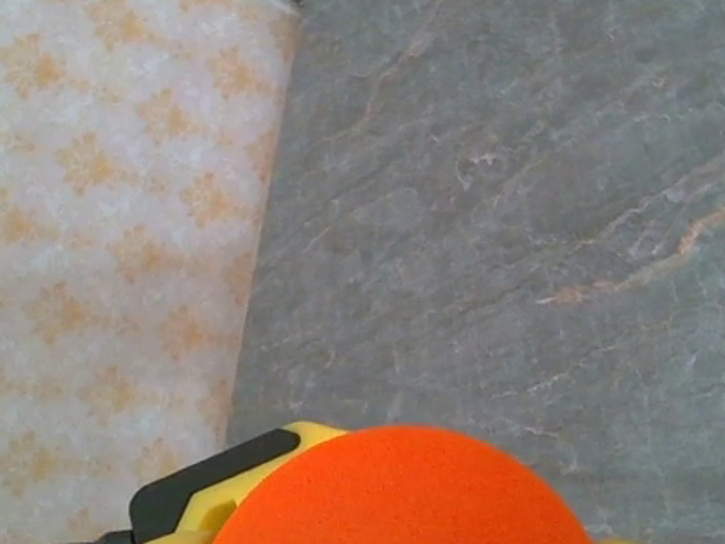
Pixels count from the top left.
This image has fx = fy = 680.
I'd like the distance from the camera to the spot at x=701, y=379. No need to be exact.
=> 33 cm
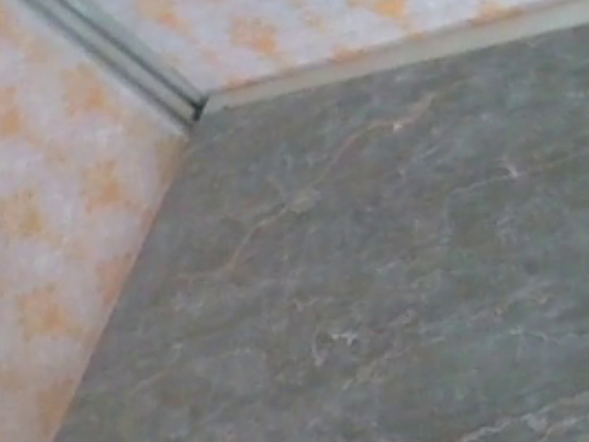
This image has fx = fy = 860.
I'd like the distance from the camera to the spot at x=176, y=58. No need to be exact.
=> 86 cm
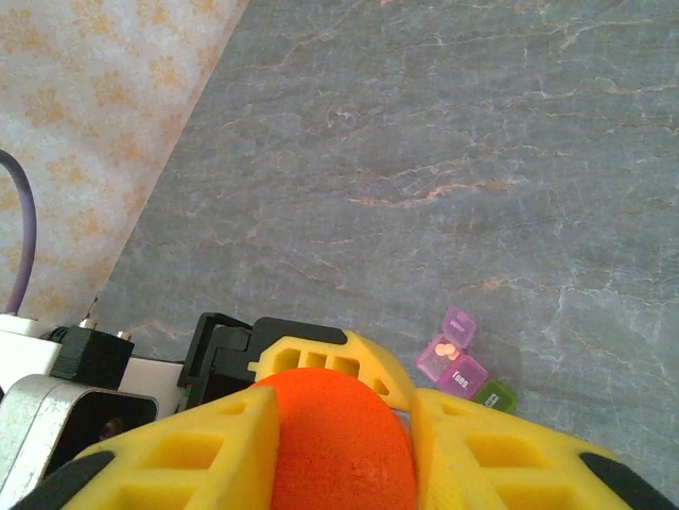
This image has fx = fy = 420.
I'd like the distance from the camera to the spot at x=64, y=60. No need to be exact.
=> 58 cm
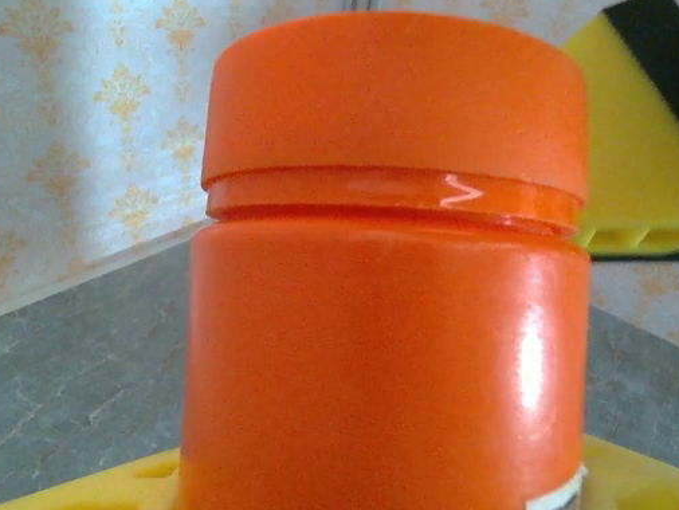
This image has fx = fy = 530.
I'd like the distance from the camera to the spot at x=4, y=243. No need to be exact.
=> 49 cm
